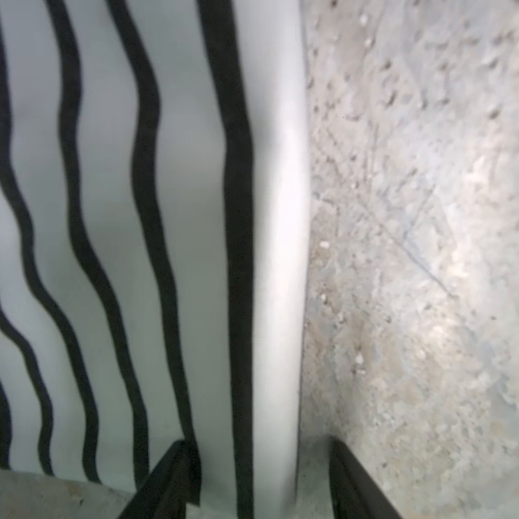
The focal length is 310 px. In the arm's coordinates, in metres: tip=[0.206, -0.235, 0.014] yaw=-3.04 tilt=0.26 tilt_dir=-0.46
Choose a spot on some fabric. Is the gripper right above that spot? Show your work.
Fabric: at (68, 200)
Where the gripper would land: (260, 448)
Gap right in the picture ~ -0.050 m
Gap up in the picture ~ 0.069 m
Picture right, in the arm's axes = (cos(yaw), sin(yaw)) = (cos(-3.04), sin(-3.04)) = (-0.995, -0.101)
Picture up, in the arm's axes = (-sin(yaw), cos(yaw)) = (0.101, -0.995)
Move = gap right * picture right + gap up * picture up = -0.050 * (-0.995, -0.101) + 0.069 * (0.101, -0.995) = (0.057, -0.064) m
Goal = tip + move = (0.206, -0.235) + (0.057, -0.064) = (0.263, -0.299) m
Length of the move = sqrt(0.057**2 + (-0.064)**2) = 0.086 m
Lined up (within 0.02 m)? 0.086 >= 0.02, so no
